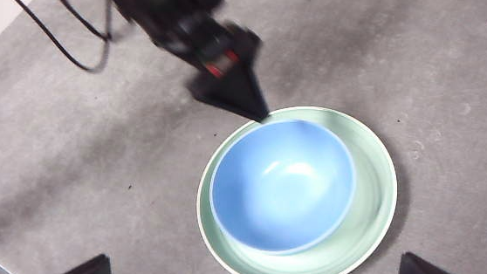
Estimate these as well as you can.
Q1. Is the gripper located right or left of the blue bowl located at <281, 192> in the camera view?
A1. Left.

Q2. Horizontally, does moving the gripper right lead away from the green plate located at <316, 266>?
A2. No.

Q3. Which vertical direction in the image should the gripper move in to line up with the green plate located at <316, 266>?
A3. Down.

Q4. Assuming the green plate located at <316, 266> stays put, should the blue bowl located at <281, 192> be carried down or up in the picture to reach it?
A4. Down.

